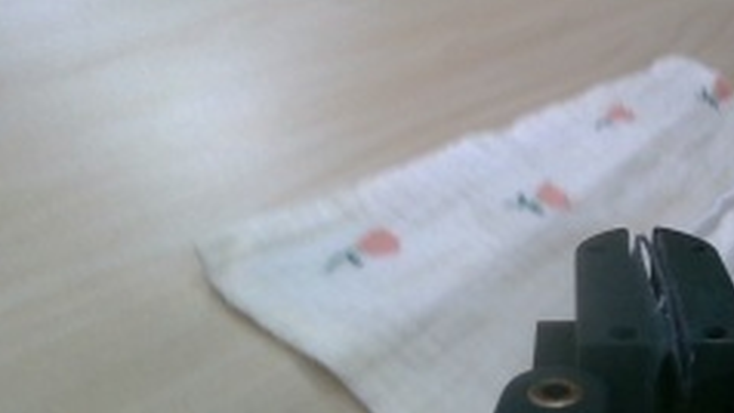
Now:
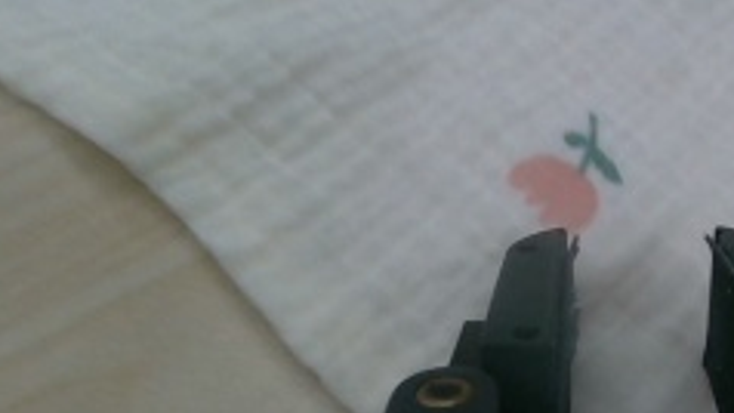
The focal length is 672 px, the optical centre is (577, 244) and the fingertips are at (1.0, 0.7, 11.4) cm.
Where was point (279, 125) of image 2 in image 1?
[415, 354]
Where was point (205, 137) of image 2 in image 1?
[377, 362]
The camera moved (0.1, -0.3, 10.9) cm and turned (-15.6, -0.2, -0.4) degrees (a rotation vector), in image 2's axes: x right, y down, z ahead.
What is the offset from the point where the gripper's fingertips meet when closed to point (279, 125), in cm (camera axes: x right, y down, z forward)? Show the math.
Match in image 1: (415, 354)
Lens distortion: small
Without the rotation = (415, 354) rotated by (15.6, 0.2, 0.4) degrees = (418, 169)
Shift in x = 418 - 279 = 139 px
Pixels from centre = 418 - 577 = -159 px
Depth = (focal length × move right - pixels from centre × move ahead) / shift = (672 × 0.1 - (-159) × 10.9) / 139 = (67.2 - (-1733.1)) / 139 = 1800.3 / 139 = 13.0 cm
Right of the camera = (x - centre x) × depth / focal length = (279 - 577) × 13.0 / 672 = -5.8 cm
Down from the camera = (y - centre y) × depth / focal length = (125 - 244) × 13.0 / 672 = -2.3 cm
From the fingertips = (right, down, depth) - fingertips = (-5.8, -2.3, 13.0) - (1.0, 0.7, 11.4) = (-6.8, -3.0, 1.6) cm
Between the fingers? no
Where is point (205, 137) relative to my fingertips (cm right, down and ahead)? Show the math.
Match in image 1: (377, 362)
Lens distortion: small
Without the rotation = (377, 362) rotated by (15.6, 0.2, 0.4) degrees = (381, 176)
Shift in x = 381 - 205 = 176 px
Pixels from centre = 381 - 577 = -196 px
Depth = (focal length × move right - pixels from centre × move ahead) / shift = (672 × 0.1 - (-196) × 10.9) / 176 = (67.2 - (-2136.4)) / 176 = 2203.6 / 176 = 12.5 cm
Right of the camera = (x - centre x) × depth / focal length = (205 - 577) × 12.5 / 672 = -6.9 cm
Down from the camera = (y - centre y) × depth / focal length = (137 - 244) × 12.5 / 672 = -2.0 cm
From the fingertips = (right, down, depth) - fingertips = (-6.9, -2.0, 12.5) - (1.0, 0.7, 11.4) = (-7.9, -2.7, 1.1) cm
Between the fingers? no
